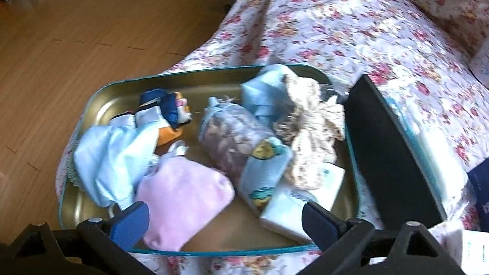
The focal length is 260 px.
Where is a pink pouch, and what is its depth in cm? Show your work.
Position in the image: (184, 194)
Endpoints: (151, 173), (202, 228)
Size in the image = √((202 − 151)² + (228 − 173)²) = 75 px
Actual size ≈ 6.1 cm
Distance from the camera = focal length × actual size ÷ size in the image = 260 × 6.1 ÷ 75 = 21.1 cm
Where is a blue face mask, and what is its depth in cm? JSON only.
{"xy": [112, 156], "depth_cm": 20.5}
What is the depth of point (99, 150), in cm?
21.3
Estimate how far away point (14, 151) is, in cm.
74.7
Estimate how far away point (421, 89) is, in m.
0.30
